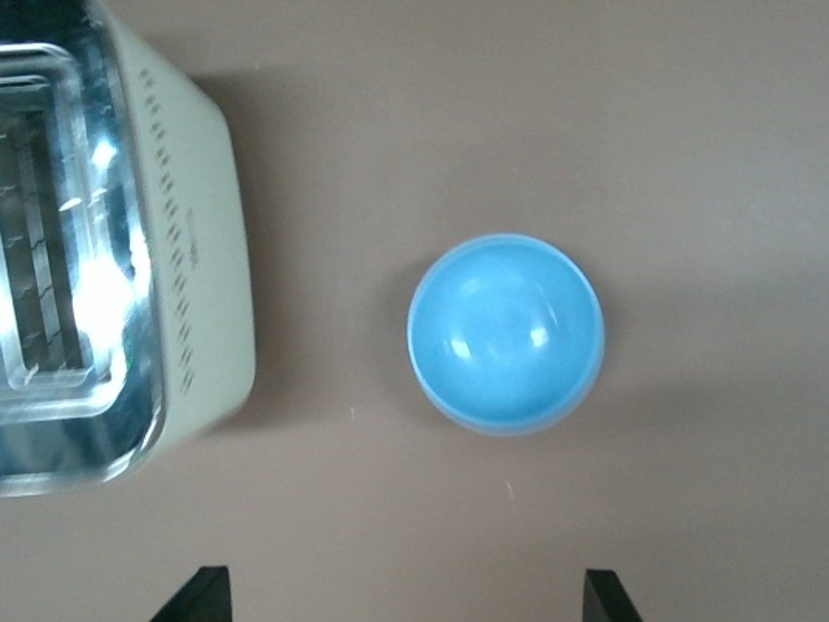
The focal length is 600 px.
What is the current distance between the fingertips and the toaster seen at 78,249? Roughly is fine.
Looks like 25 centimetres.

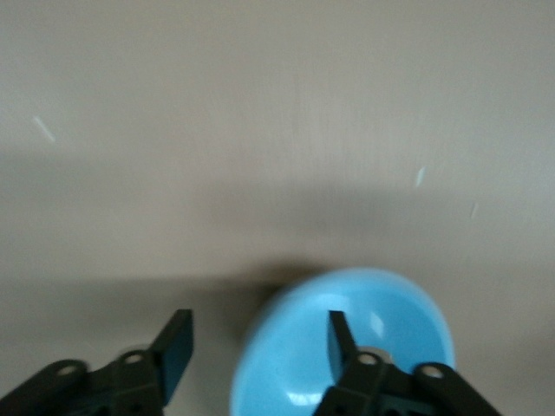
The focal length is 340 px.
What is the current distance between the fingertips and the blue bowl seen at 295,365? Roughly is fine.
Looks like 7 centimetres.

